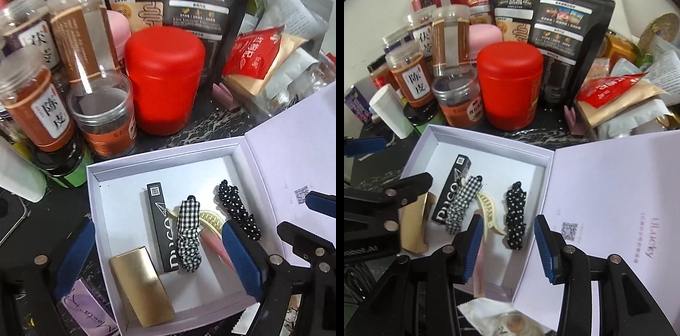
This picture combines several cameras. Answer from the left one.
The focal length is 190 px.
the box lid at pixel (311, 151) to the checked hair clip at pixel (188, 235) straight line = 187 millimetres
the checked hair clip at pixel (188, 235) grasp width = 26 millimetres
